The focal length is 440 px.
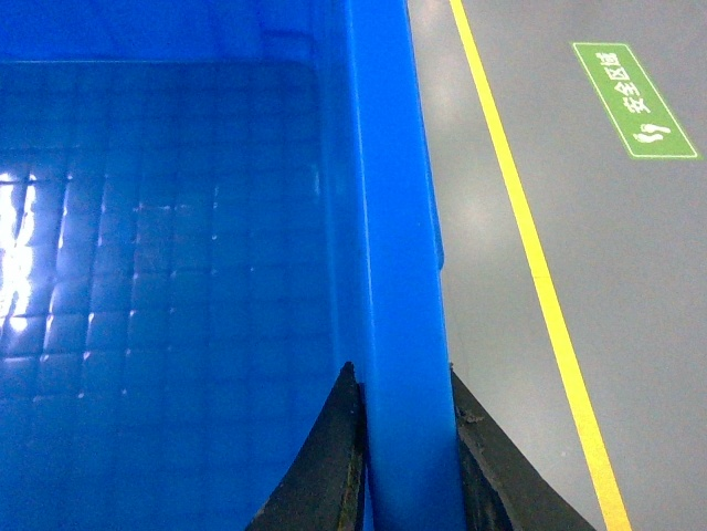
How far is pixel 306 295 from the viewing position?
24.5cm

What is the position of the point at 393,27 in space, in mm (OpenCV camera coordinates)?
(8, -59, 106)

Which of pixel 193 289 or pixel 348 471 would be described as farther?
pixel 193 289

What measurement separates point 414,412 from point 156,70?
0.294m

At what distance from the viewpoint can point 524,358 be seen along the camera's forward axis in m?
1.161

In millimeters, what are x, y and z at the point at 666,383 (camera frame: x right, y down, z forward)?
(818, 293, 1179)

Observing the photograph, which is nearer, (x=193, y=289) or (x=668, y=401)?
(x=193, y=289)

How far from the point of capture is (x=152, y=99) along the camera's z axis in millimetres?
277

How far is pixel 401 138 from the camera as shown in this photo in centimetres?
9.4

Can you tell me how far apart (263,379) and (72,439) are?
95mm

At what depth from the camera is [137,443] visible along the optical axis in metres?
0.217

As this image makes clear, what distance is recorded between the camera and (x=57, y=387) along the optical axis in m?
0.223

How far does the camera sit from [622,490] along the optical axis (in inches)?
42.69

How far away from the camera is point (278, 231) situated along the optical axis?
25.5 cm

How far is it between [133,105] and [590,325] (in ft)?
3.939

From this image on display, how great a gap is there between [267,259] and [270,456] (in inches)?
4.07

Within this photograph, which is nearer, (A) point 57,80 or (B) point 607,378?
(A) point 57,80
